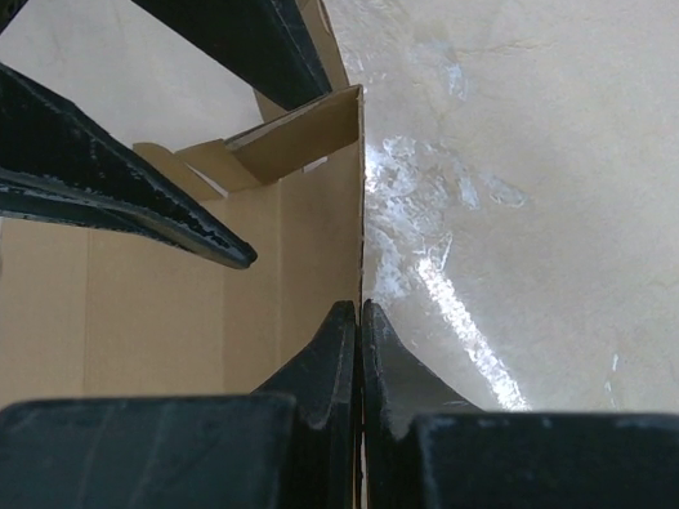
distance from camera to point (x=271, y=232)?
0.269 metres.
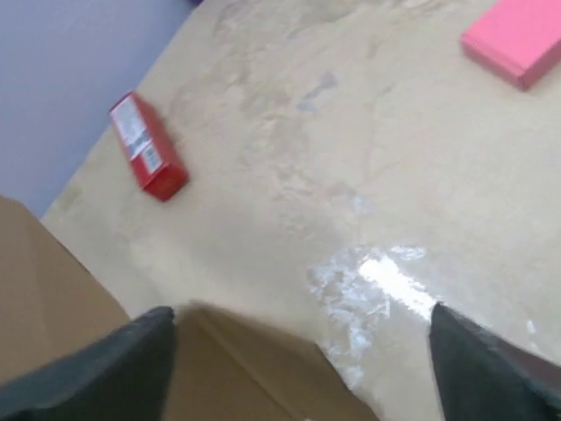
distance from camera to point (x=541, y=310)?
0.355 metres.
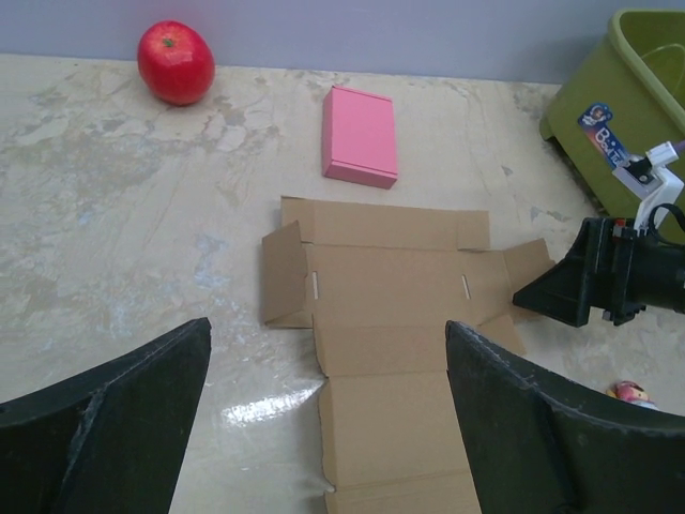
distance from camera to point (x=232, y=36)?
0.485 metres.
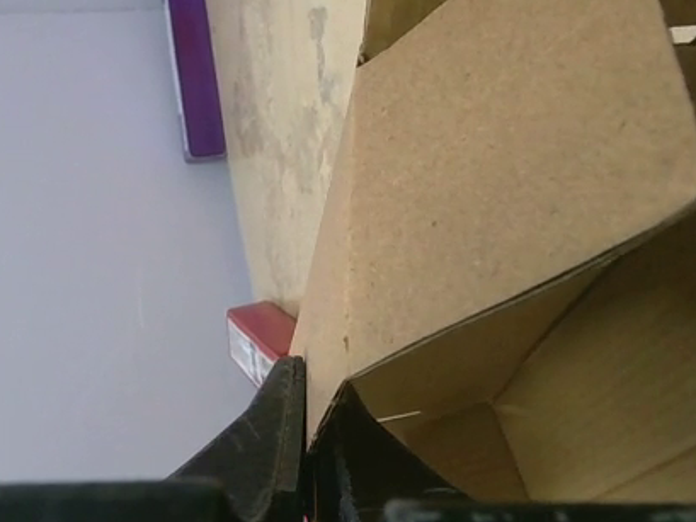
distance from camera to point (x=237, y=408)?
0.713 metres.
